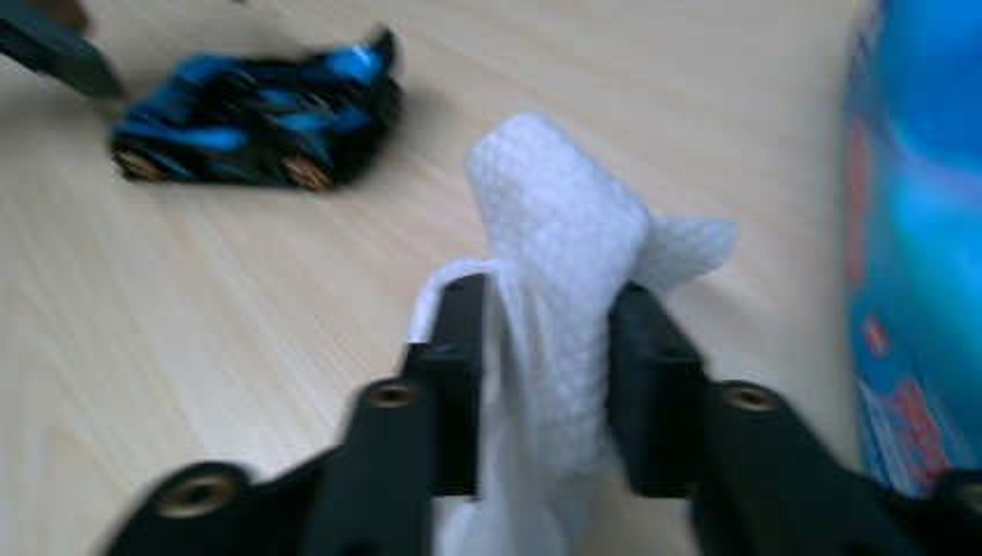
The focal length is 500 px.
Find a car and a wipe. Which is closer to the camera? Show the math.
Car: at (262, 110), depth: about 20.3 cm
Wipe: at (561, 195), depth: about 9.7 cm
Depths: 9.7 < 20.3
Closer to the camera: wipe
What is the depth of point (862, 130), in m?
0.137
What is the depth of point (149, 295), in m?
0.192
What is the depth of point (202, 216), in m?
0.214
